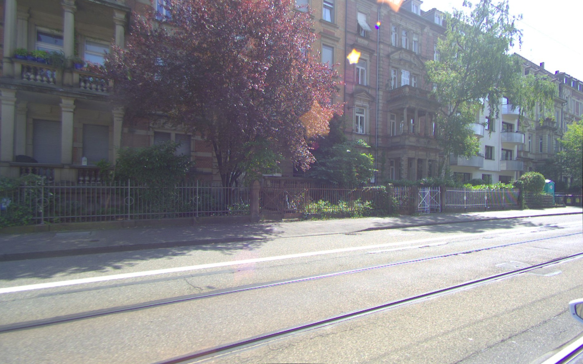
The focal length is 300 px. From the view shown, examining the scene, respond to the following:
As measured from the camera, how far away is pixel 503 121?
33.8m

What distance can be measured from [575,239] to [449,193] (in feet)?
31.7

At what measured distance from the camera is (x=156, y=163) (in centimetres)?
925

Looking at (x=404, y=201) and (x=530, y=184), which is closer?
(x=404, y=201)

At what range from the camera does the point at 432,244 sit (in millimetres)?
7840

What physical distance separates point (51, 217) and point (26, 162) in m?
3.85

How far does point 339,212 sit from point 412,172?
11.7m

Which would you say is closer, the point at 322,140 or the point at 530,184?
the point at 322,140

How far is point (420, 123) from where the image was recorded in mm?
25870

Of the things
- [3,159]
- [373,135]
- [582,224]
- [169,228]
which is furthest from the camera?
[373,135]

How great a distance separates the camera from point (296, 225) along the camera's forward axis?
10.7 metres

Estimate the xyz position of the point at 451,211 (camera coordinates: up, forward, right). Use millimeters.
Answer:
(-1546, 17655, 9325)

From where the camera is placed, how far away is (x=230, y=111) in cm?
1031

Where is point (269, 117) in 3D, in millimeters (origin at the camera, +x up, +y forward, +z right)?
(2313, 10759, -877)

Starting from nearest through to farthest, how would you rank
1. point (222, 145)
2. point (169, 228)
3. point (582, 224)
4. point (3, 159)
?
point (169, 228)
point (222, 145)
point (3, 159)
point (582, 224)

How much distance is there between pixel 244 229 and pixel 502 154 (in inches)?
1399

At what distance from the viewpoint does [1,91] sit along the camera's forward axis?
1067 cm

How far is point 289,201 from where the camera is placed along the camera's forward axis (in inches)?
534

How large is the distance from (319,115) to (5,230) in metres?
9.67

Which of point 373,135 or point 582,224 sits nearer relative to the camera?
point 582,224

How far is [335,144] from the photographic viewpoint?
19240mm

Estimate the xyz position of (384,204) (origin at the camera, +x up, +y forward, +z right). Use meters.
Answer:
(-0.98, 15.23, 4.62)

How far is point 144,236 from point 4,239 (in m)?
2.88
